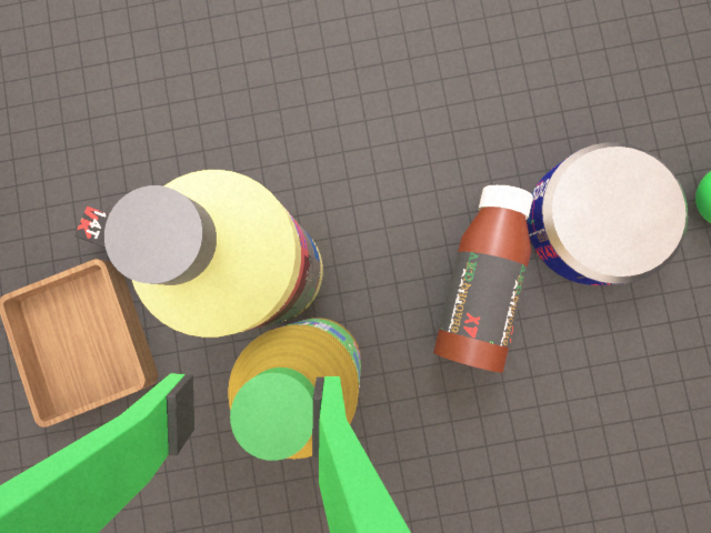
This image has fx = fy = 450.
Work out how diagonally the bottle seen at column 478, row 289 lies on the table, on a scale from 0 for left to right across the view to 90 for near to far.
76°
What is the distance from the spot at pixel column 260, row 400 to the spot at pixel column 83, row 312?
8 inches
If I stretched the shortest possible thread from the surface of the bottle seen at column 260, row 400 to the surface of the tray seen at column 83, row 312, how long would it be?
3 inches
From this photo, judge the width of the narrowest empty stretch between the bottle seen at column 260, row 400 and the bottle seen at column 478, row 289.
2 inches
